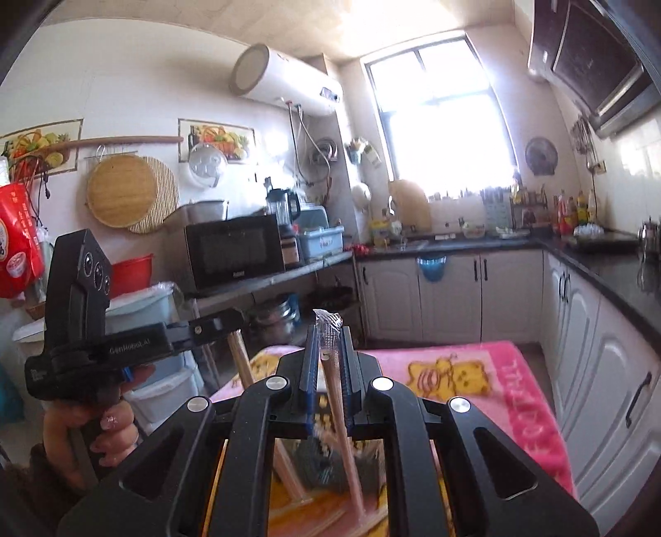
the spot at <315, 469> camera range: 11.0 inches
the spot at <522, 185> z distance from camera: 55.6 inches
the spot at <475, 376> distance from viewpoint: 19.2 inches
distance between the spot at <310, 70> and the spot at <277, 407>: 79.8 inches
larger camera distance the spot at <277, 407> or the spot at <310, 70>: the spot at <310, 70>
